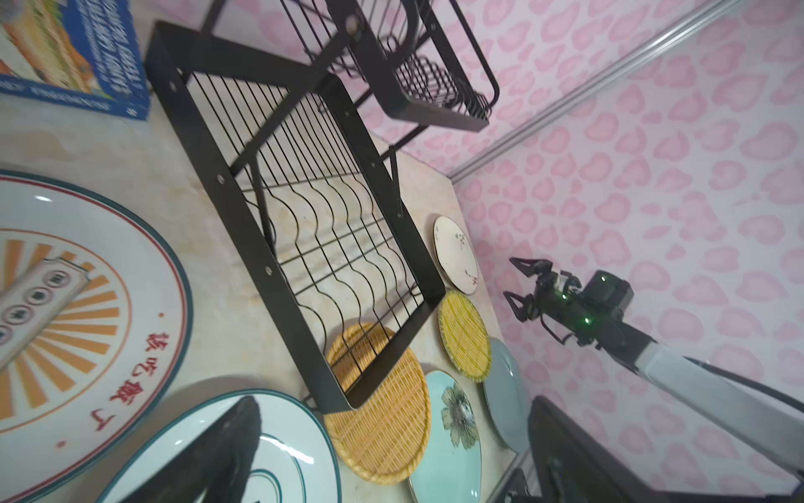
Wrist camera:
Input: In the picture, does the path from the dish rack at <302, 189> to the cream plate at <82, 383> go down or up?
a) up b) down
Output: b)
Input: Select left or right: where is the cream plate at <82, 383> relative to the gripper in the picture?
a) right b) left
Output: b)
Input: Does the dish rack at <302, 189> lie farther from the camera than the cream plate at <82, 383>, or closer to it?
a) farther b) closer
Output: a)
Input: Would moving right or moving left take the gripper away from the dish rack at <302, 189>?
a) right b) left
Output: a)
